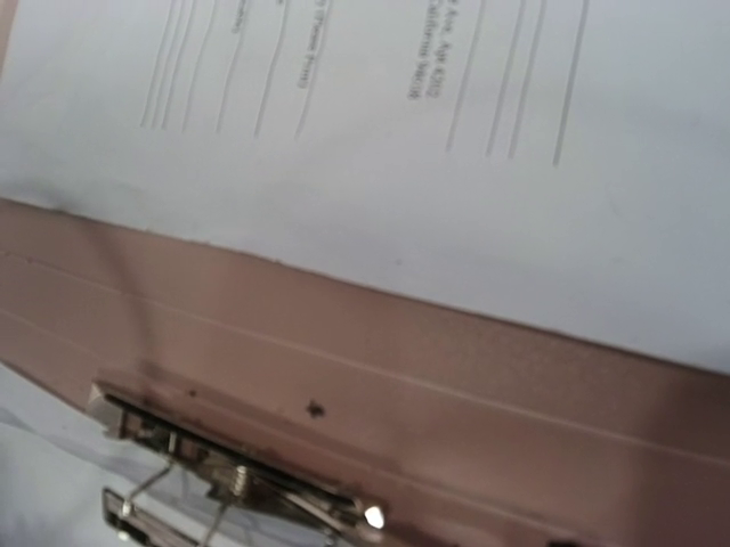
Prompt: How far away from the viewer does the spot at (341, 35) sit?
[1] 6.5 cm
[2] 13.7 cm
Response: 2

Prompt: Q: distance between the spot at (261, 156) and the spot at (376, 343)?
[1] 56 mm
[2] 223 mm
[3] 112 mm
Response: 1

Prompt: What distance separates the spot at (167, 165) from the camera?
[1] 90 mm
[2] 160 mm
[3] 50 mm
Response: 2

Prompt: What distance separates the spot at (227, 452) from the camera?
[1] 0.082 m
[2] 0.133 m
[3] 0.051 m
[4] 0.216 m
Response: 2

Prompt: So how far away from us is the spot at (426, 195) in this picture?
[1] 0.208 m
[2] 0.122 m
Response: 2

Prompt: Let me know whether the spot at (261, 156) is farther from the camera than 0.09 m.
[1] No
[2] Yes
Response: 2

